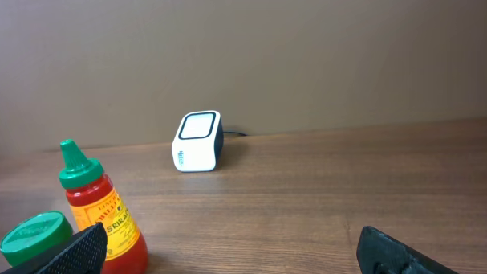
fingertips to the bottle at (x=95, y=201) under 40 centimetres? yes
